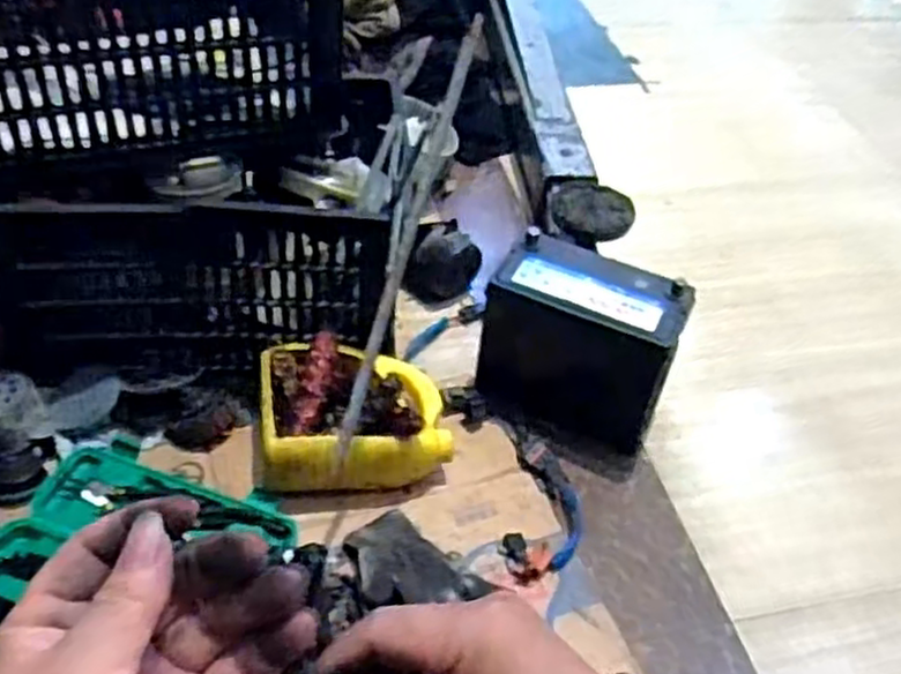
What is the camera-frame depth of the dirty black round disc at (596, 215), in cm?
129.4
